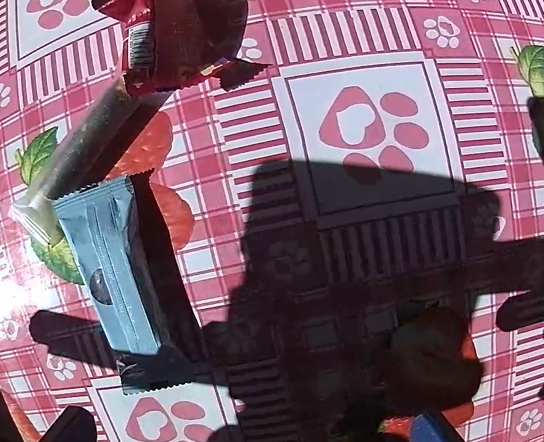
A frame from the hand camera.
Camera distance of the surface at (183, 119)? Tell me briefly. The surface at (183, 119) appears at a camera distance of 160 millimeters.
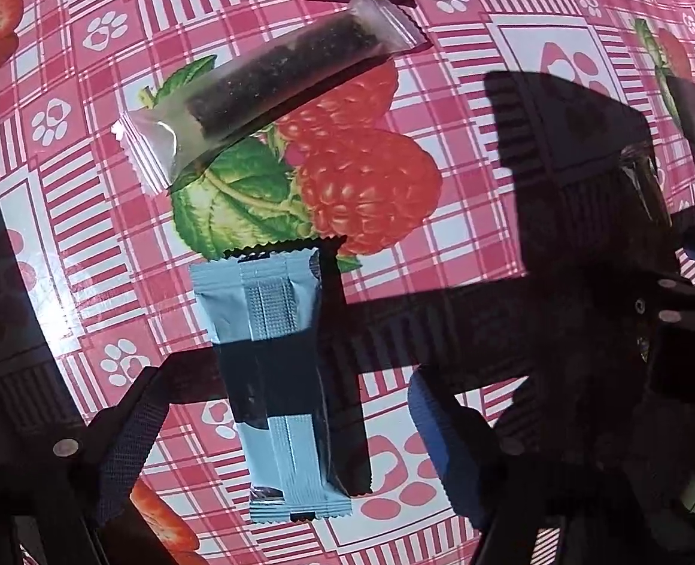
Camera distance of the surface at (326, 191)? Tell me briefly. The surface at (326, 191) appears at a camera distance of 110 millimeters.
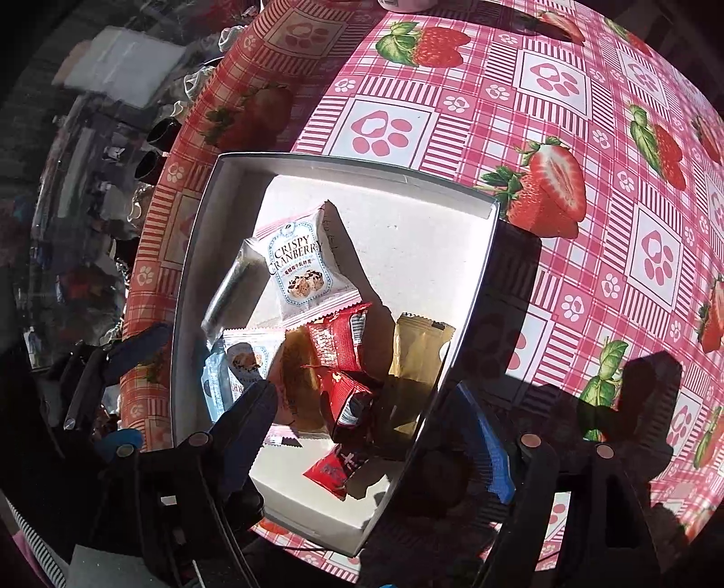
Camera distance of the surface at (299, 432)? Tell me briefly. The surface at (299, 432) appears at a camera distance of 198 millimeters.
